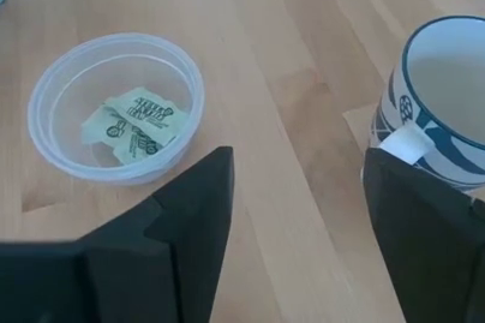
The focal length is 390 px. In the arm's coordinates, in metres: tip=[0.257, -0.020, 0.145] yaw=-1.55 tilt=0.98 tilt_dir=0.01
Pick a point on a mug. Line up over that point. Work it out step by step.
Mug: at (475, 112)
Spot straight below the gripper: (275, 284)
Error right in the image ≈ 0.121 m
Error up in the image ≈ 0.088 m
Image right, in the arm's axes = (cos(yaw), sin(yaw)) = (cos(-1.55), sin(-1.55)) = (0.021, -1.000)
Image up, in the arm's axes = (-sin(yaw), cos(yaw)) = (1.000, 0.021)
Move = error right · image right + error up · image up = 0.121 · (0.021, -1.000) + 0.088 · (1.000, 0.021) = (0.091, -0.119) m
New position = tip + move = (0.257, -0.020) + (0.091, -0.119) = (0.348, -0.139) m
Length of the move = √(0.091² + (-0.119)²) = 0.150 m
Lined up to begin with (within 0.02 m)? 0.150 ≥ 0.02, so no
